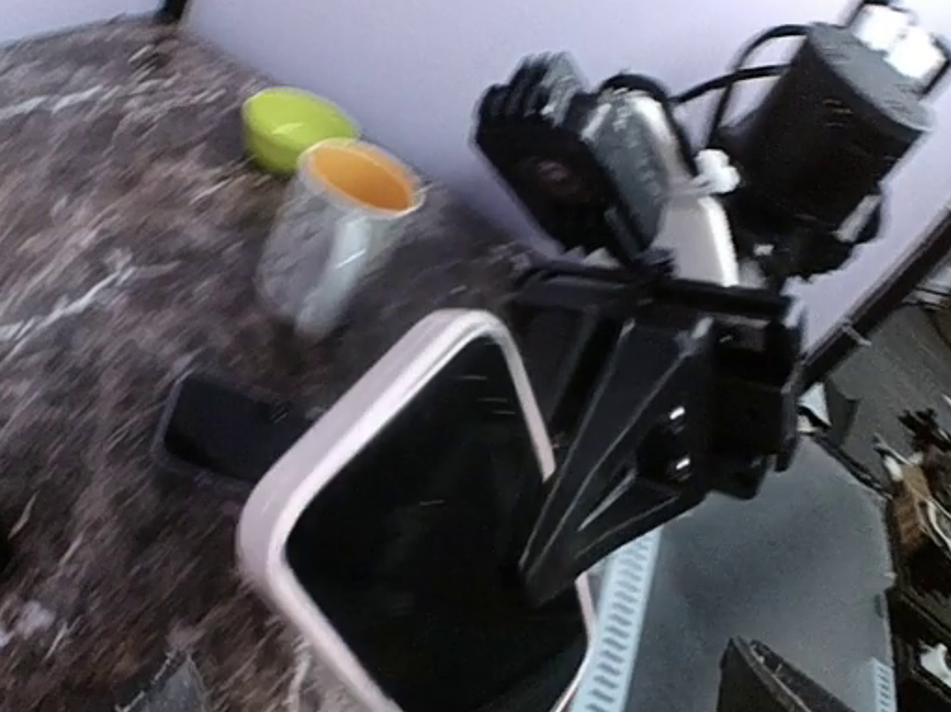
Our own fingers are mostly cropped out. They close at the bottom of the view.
Estimate the left/right move needed to align the gripper with the dark phone at (224, 431).
A. right: 14 centimetres B. left: 14 centimetres
-> B
How far from the camera would you say the dark phone at (224, 431) is?
A. 9 centimetres B. 18 centimetres C. 37 centimetres
-> C
